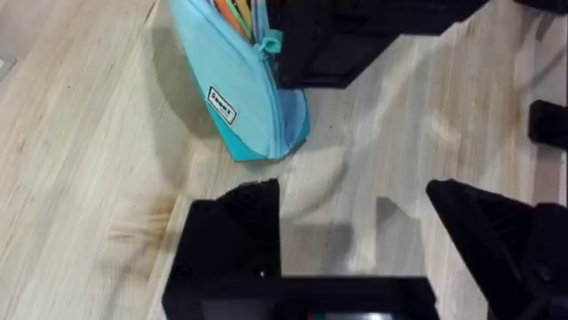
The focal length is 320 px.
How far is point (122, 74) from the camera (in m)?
0.314
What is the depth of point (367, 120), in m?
0.320
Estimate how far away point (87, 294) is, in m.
0.261
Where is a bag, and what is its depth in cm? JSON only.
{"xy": [257, 111], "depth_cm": 24.6}
